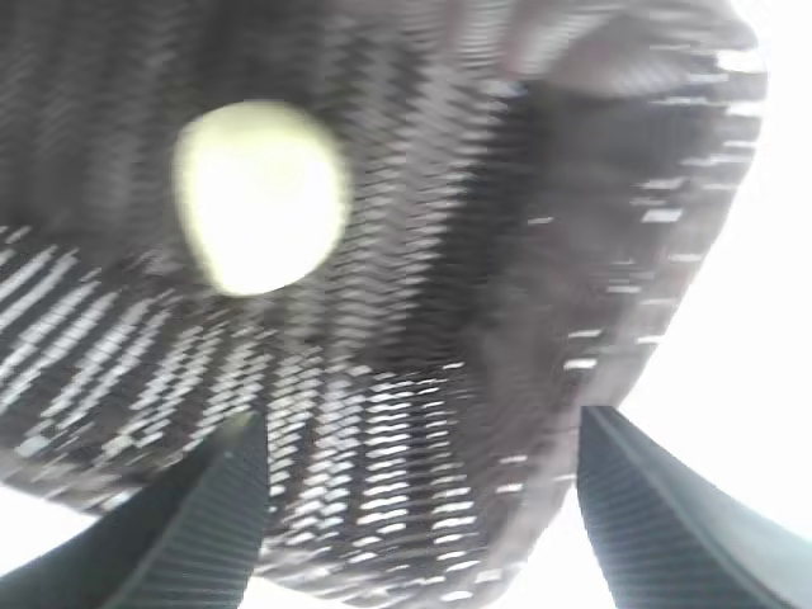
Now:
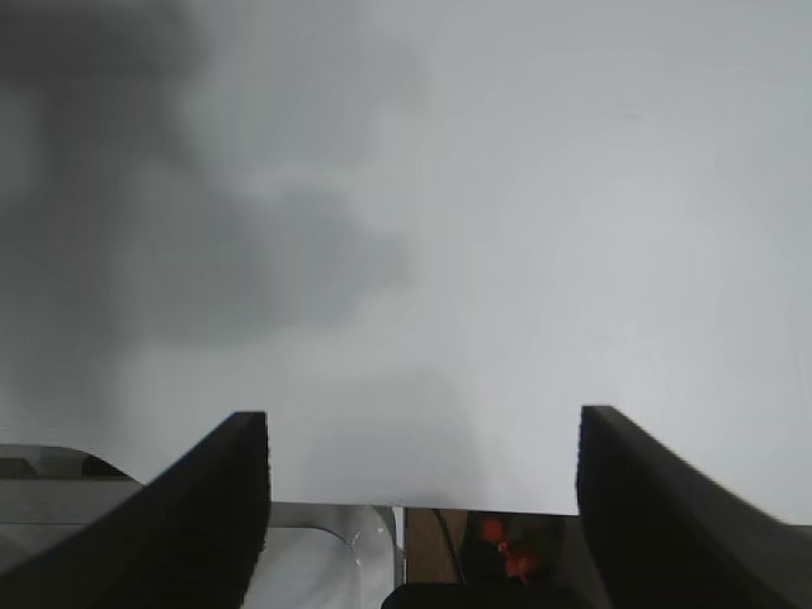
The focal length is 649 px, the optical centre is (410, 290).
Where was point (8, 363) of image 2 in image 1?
out of view
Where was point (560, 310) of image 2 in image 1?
out of view
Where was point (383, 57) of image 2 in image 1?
out of view
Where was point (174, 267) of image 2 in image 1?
out of view
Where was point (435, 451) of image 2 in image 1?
out of view
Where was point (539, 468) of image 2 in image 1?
out of view
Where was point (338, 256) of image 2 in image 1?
out of view
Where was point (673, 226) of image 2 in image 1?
out of view
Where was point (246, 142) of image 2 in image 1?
out of view
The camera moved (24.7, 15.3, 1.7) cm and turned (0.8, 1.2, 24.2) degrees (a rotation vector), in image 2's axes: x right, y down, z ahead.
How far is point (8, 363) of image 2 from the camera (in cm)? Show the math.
Match in image 1: out of view, so can't triangulate
Estimated depth: about 28.5 cm
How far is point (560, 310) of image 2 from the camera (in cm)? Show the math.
Match in image 1: out of view, so can't triangulate
Estimated depth: about 28.3 cm
